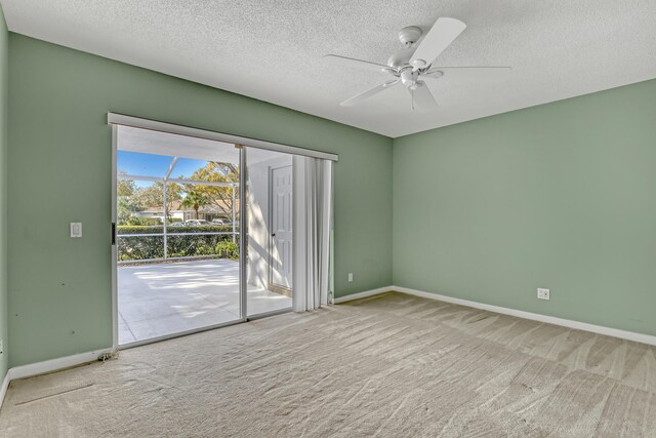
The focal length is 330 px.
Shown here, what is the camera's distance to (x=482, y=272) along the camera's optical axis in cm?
428

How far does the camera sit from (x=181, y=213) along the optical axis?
21.2ft

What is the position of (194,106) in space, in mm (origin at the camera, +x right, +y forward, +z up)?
(-1321, 3215, 1113)

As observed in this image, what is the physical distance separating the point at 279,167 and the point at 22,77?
3056 mm

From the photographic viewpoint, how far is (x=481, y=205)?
429 centimetres

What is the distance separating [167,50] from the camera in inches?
103

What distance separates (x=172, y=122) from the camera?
10.1 feet

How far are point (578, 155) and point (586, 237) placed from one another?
878 mm

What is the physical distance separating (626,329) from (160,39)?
4.92 meters

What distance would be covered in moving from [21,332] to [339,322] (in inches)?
108

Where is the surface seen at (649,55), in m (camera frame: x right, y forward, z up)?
(2.58, 2.62, 1.31)

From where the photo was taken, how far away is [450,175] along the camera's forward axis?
4602 millimetres

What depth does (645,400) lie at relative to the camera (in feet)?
6.98

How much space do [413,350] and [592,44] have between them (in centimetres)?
282

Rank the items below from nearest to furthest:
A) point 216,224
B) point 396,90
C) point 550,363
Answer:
point 550,363 < point 396,90 < point 216,224

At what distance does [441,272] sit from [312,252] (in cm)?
192

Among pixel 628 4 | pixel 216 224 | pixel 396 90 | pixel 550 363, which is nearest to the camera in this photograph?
pixel 628 4

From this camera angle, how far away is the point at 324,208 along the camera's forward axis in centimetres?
442

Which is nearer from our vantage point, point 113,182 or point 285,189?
point 113,182

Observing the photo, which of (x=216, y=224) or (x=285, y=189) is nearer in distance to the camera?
(x=285, y=189)

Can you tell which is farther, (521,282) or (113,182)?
(521,282)

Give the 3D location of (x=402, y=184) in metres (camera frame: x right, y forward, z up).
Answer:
(1.19, 5.20, 0.56)

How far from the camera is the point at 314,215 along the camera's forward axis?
4.30 metres
